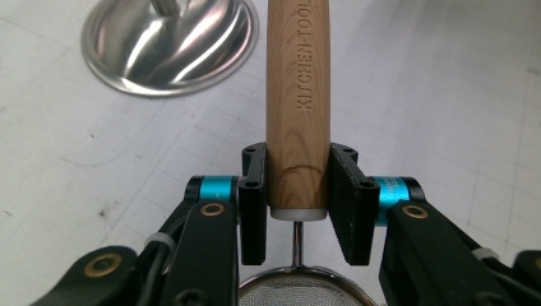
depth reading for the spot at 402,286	63 mm
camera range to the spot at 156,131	196 mm
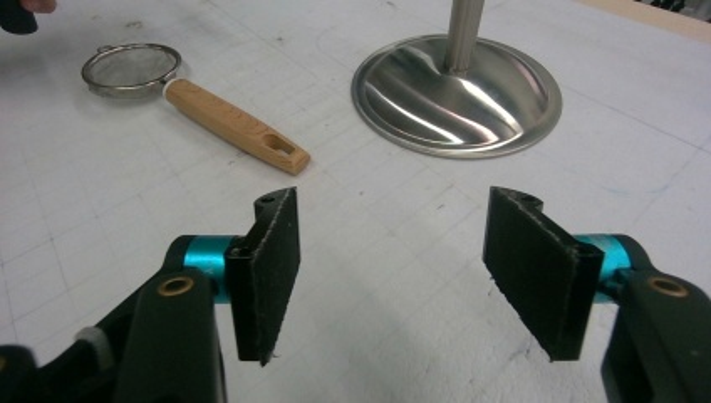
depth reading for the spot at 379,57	288 mm
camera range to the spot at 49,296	177 mm
